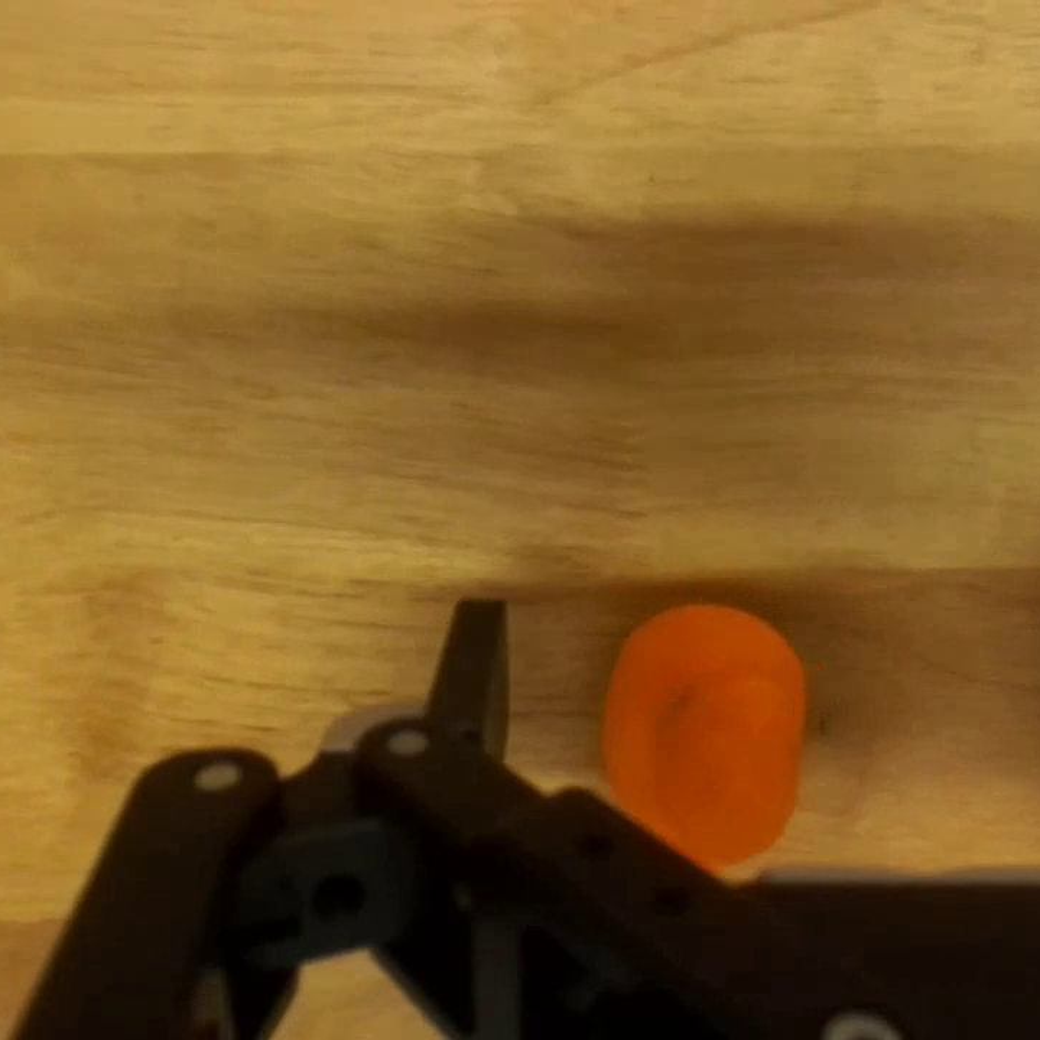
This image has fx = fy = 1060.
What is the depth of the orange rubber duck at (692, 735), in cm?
18.4
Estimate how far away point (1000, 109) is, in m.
0.184
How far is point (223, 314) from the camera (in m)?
0.194
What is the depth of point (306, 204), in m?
0.189
